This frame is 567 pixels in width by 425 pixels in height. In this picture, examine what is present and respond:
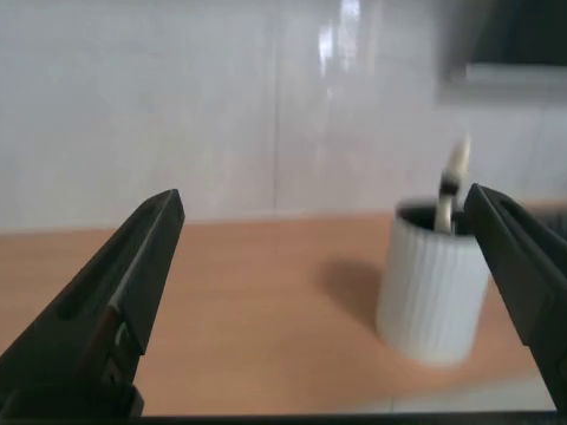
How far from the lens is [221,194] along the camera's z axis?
94.6cm

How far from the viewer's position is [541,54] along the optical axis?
2.792 feet

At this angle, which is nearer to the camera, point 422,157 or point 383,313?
point 383,313

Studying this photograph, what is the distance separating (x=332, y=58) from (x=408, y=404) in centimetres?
71.6

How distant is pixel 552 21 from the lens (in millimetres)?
825

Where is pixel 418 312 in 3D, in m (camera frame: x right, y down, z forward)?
(0.178, 0.131, 0.497)

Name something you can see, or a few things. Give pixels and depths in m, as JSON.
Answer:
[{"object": "utensil holder", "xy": [430, 283], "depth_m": 0.477}]

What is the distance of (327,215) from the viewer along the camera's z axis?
3.272 ft

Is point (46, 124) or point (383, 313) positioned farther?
point (46, 124)

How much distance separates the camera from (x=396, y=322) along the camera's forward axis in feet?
1.74

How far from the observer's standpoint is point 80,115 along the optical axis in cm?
81.1

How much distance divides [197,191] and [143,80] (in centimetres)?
26.9

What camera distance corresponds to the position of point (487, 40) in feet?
2.71

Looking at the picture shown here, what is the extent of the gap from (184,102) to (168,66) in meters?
0.08

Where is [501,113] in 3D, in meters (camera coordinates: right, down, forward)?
(0.597, -0.271, 1.025)

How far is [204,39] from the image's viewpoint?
0.80 m

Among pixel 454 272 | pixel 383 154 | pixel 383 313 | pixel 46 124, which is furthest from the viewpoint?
pixel 383 154

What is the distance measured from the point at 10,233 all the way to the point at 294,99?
0.69m
